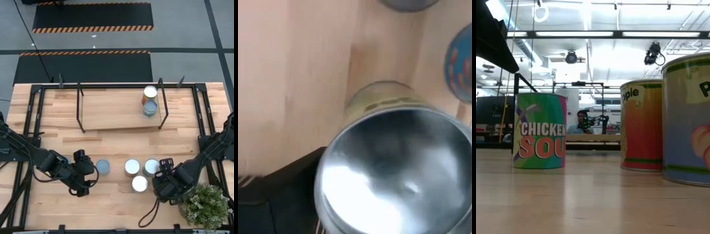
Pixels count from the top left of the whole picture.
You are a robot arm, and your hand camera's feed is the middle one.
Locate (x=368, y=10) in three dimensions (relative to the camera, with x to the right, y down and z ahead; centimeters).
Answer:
(1.0, -7.6, 15.1)

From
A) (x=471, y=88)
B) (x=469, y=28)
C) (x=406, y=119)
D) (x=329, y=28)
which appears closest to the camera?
(x=406, y=119)

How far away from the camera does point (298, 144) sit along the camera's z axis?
182 mm

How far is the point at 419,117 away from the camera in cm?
8.0

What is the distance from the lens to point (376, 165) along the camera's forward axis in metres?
0.09

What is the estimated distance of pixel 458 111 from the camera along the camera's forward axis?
0.17 meters

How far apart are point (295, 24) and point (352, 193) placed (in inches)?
5.04

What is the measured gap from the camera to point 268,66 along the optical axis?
0.17 metres

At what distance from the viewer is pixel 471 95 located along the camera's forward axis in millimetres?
119

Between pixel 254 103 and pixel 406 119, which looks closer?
pixel 406 119

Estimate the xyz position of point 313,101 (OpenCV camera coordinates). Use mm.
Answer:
(-32, -12, 172)

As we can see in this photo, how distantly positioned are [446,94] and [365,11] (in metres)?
0.09

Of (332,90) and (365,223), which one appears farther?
(332,90)

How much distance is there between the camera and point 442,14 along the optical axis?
147 millimetres

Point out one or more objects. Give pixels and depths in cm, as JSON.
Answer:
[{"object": "silver-topped can", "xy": [402, 172], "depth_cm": 8.5}]

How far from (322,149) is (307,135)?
3.07 inches

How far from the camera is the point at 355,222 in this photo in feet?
0.29
